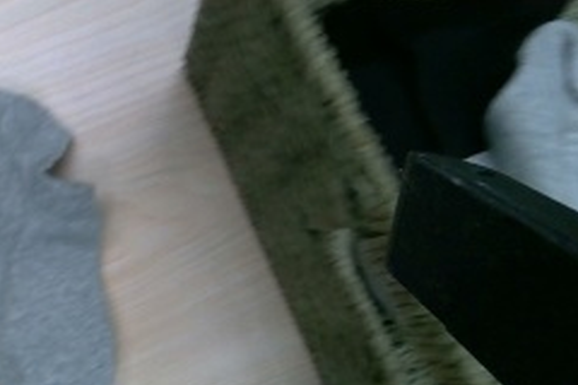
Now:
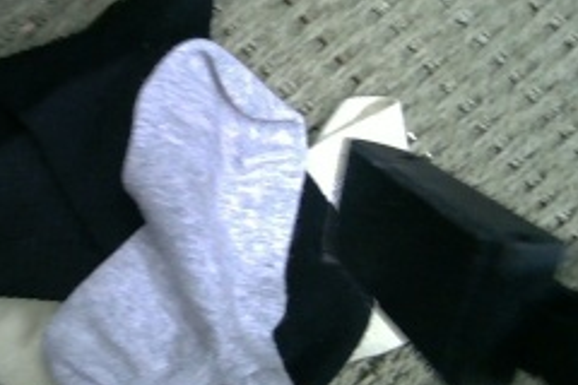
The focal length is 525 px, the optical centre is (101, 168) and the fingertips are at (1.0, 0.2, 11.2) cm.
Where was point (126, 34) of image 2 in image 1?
[482, 10]
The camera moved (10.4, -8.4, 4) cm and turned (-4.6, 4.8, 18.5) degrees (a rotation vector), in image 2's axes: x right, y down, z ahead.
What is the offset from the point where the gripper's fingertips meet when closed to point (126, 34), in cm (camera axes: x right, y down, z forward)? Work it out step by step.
In image 1: (482, 10)
Lens distortion: small
With the camera's turn undone = (482, 10) rotated by (4.6, -4.8, -18.5) degrees = (358, -133)
Parallax in x = 358 - 126 = 232 px
Pixels from centre = 358 - 101 = 257 px
Depth = (focal length * move right - pixels from centre * move ahead) / parallax = (525 * 10.4 - 257 * 4) / 232 = (5460 - 1028) / 232 = 4432 / 232 = 19.1 cm
Right of the camera = (x - centre x) * depth / focal length = (126 - 101) * 19.1 / 525 = 0.9 cm
Down from the camera = (y - centre y) * depth / focal length = (34 - 168) * 19.1 / 525 = -4.9 cm
Offset = (right, down, depth) - fingertips = (0.9, -4.9, 19.1) - (1.0, 0.2, 11.2) = (-0.1, -5.1, 7.9) cm
Would the fingertips close on that exact spot? no
